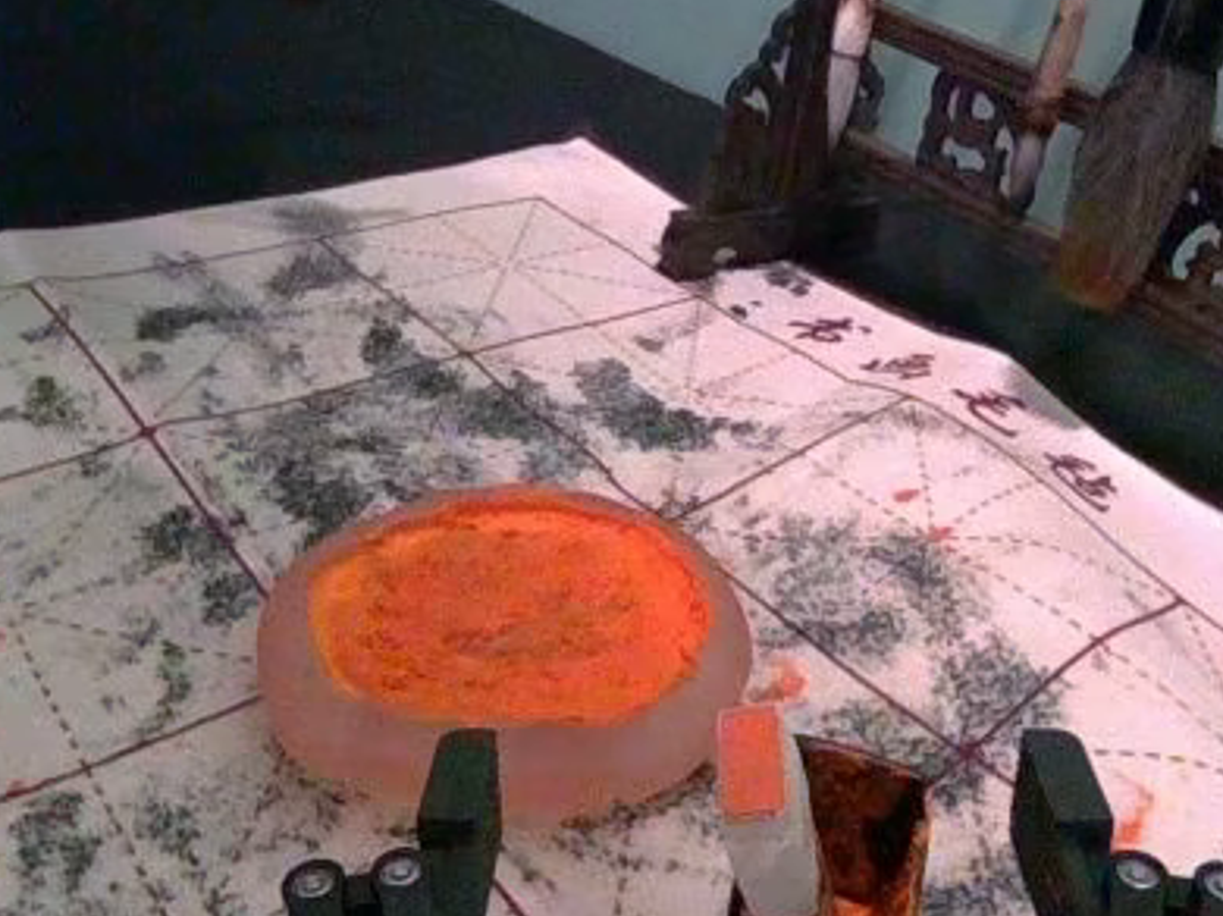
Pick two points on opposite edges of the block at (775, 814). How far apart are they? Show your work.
Actual span ≈ 1.1 cm
Endpoints: (718, 825), (811, 808)
Apparent span = √((811 − 718)² + (825 − 808)²) = 95 px
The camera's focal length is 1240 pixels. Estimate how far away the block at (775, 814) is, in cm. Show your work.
Depth = focal length × actual span ÷ apparent span = 1240 × 1.1 ÷ 95 = 14.4 cm
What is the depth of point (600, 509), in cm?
30.2
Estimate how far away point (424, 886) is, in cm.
13.6
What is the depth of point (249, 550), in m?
0.29
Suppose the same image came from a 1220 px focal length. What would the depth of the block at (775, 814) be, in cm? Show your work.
Depth = focal length × actual span ÷ apparent span = 1220 × 1.1 ÷ 95 = 14.1 cm
